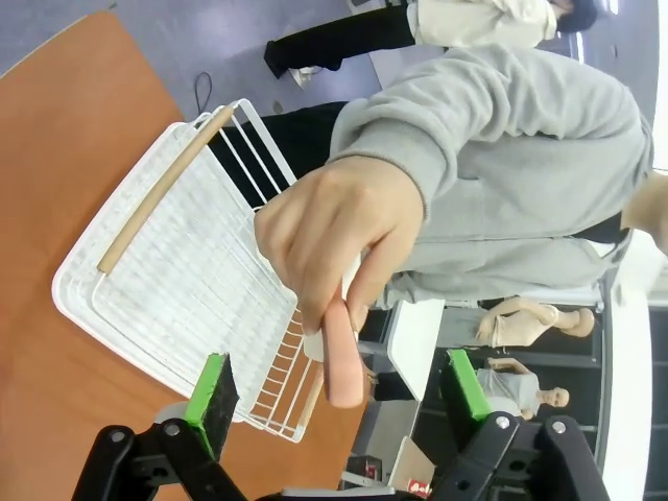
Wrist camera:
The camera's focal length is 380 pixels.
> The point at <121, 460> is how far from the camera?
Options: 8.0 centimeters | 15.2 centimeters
8.0 centimeters
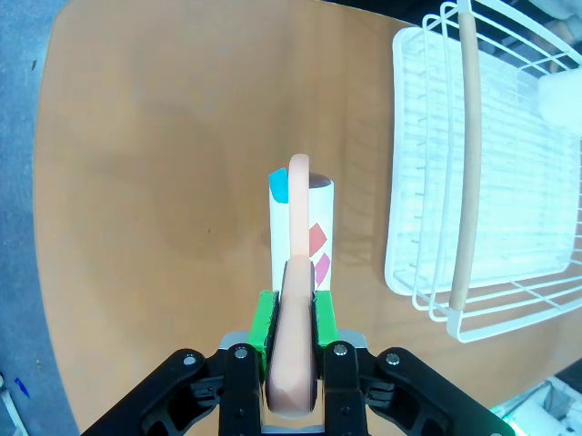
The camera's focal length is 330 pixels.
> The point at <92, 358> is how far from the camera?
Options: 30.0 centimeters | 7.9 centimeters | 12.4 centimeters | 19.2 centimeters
30.0 centimeters
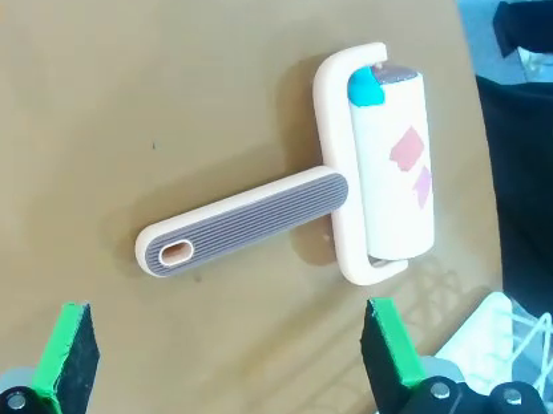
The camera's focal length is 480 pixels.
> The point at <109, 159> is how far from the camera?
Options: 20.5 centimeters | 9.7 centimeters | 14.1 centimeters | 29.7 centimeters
20.5 centimeters
